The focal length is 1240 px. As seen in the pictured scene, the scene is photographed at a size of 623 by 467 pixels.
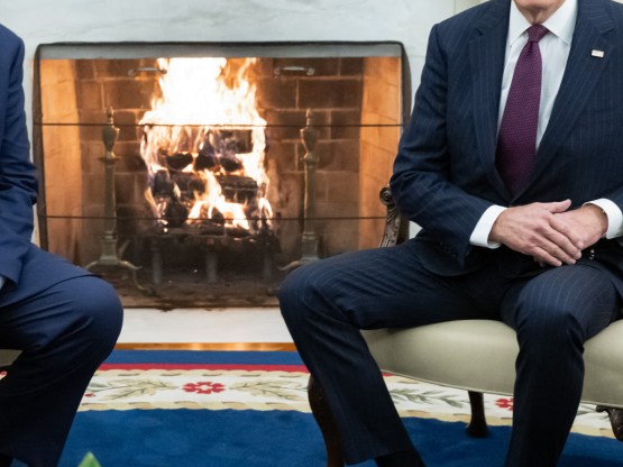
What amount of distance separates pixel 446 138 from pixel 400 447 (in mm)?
639

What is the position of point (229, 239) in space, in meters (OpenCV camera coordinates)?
(-0.29, 0.02, 4.37)

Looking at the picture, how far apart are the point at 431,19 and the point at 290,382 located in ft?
4.81

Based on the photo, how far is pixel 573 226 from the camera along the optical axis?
2302mm

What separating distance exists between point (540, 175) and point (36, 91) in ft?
7.33

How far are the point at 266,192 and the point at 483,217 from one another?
6.69 feet

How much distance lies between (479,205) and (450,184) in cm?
13

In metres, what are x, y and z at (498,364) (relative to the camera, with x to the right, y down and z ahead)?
(0.34, 0.24, 2.27)

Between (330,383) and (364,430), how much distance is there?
0.11 m

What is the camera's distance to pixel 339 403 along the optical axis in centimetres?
236

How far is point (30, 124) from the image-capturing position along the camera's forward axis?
4.24 m

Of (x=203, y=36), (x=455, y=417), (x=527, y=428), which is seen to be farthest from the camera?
(x=203, y=36)

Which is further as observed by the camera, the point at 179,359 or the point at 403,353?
the point at 179,359

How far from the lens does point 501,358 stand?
226 centimetres

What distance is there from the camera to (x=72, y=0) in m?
4.14

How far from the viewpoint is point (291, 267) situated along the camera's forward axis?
4362 mm

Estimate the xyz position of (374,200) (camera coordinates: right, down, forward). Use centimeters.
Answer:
(22, -12, 435)

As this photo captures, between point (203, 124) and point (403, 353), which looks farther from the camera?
point (203, 124)

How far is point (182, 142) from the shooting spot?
4.24m

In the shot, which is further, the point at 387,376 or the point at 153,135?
the point at 153,135

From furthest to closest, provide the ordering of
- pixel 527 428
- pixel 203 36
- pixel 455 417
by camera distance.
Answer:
1. pixel 203 36
2. pixel 455 417
3. pixel 527 428

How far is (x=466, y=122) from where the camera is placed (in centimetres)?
247

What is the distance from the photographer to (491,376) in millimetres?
2277
